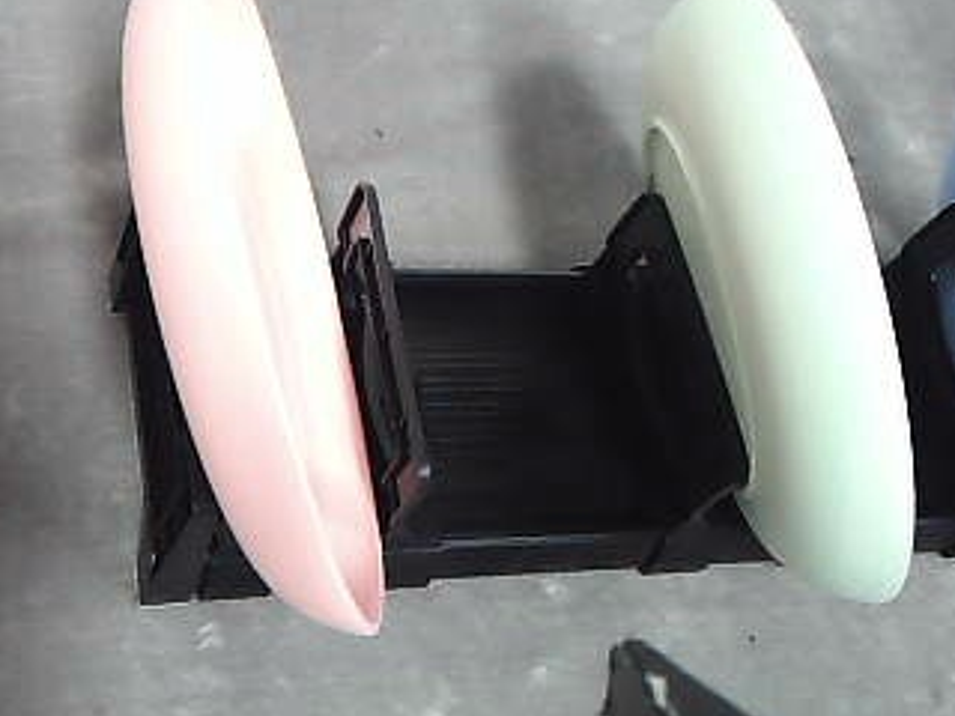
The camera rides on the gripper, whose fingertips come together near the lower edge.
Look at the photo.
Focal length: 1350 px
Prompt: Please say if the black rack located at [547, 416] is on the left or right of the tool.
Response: Right, I think.

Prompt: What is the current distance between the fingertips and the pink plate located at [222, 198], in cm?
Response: The gap is 17.7 centimeters.

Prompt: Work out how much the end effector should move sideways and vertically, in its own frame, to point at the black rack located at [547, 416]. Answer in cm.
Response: It's 9.5 centimeters right and 11.8 centimeters down.

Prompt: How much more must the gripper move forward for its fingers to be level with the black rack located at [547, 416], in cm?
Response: 34.9 centimeters or so.

